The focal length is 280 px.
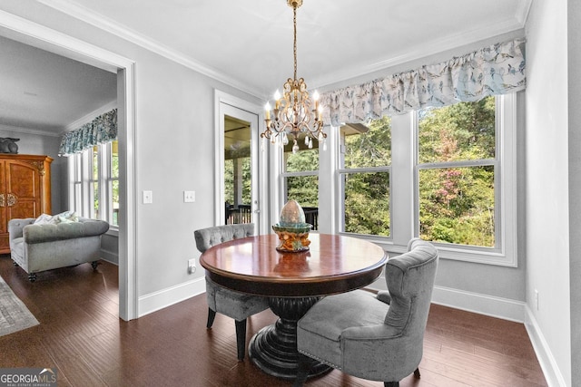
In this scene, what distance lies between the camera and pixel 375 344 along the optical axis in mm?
1268

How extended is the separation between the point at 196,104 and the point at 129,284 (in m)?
2.00

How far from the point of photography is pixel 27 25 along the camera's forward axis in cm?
196

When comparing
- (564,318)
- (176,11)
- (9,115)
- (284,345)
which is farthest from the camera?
(9,115)

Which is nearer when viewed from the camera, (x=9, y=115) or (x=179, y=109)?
(x=179, y=109)

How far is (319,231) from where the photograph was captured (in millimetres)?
3715

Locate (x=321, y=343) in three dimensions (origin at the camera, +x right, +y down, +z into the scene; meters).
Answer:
(0.16, 0.75, 1.38)

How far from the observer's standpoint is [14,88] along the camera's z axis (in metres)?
3.92

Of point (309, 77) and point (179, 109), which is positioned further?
point (309, 77)

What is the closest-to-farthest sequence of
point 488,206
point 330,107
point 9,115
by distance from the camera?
point 488,206 < point 330,107 < point 9,115

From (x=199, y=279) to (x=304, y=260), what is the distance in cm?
205

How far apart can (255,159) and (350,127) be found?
1.45 m

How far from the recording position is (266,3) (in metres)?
2.16

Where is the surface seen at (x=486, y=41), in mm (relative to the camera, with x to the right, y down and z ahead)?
(1790, -1396, 2541)

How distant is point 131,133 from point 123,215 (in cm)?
76

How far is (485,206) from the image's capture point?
268 centimetres

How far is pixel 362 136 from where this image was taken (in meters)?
3.46

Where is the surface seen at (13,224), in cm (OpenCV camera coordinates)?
(-455, 51, 455)

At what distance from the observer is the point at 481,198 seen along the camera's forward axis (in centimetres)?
270

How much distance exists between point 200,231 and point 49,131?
6589 millimetres

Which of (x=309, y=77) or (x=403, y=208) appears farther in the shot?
(x=309, y=77)

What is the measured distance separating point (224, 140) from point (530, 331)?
11.7 feet

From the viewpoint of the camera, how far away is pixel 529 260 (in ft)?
7.45
